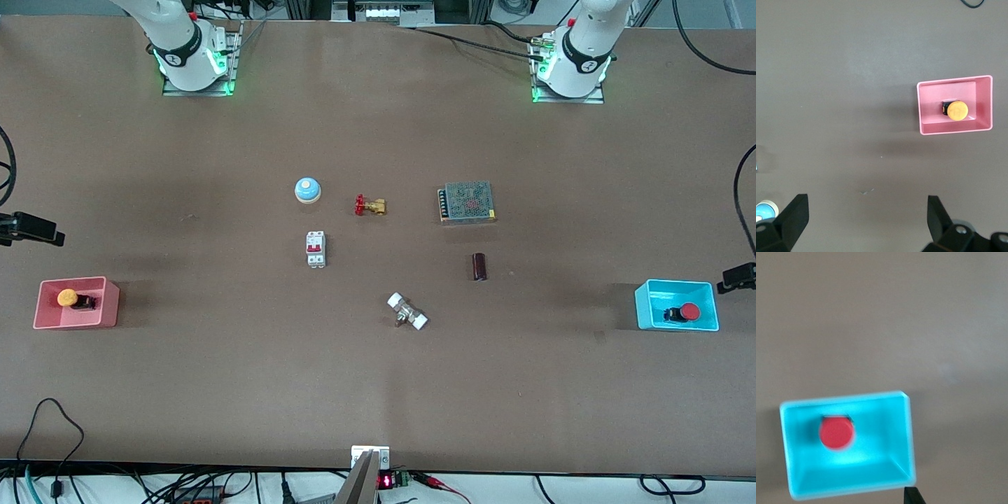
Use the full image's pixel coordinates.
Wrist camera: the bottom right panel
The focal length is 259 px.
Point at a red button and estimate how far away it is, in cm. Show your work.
Position in the image: (835, 434)
Edge pixels: (819, 433), (854, 433)
Apparent size = 854 − 819 = 35 px
Physical size ≈ 3.8 cm
Depth = focal length × physical size / apparent size = 259 × 3.8 / 35 = 28.1 cm
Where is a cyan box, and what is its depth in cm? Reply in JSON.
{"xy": [790, 452], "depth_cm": 29.7}
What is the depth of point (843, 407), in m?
0.362
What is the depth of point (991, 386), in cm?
37.6
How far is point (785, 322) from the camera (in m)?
0.347
